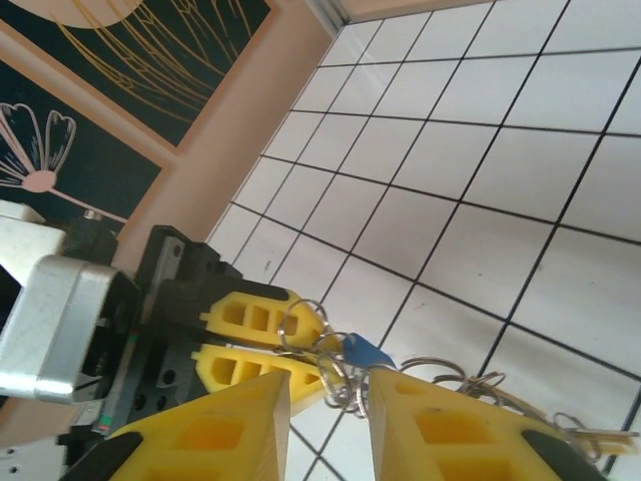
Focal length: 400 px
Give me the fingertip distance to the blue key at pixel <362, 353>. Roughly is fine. 0.09m
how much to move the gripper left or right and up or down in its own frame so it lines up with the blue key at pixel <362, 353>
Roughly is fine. 0.02m right, 0.05m down
